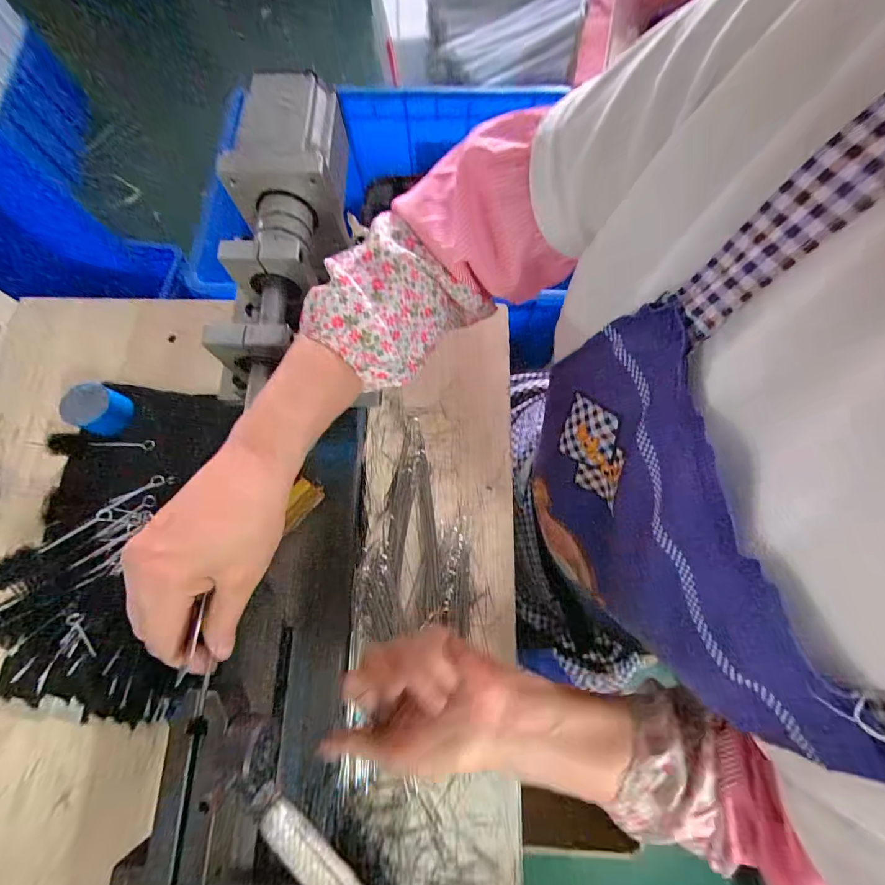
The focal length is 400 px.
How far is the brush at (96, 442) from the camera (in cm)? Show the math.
Edge pixels: (47, 444), (154, 444)
True size across the line of sight ≈ 11.4 cm
Apparent size = 154 - 47 = 107 px
Depth = focal length · true size / apparent size = 400 · 11.4 / 107 = 42.6 cm
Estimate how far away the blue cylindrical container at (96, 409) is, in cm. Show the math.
Edge pixels: (59, 409), (134, 409)
True size across the line of sight ≈ 8.0 cm
Apparent size = 134 - 59 = 75 px
Depth = focal length · true size / apparent size = 400 · 8.0 / 75 = 42.7 cm
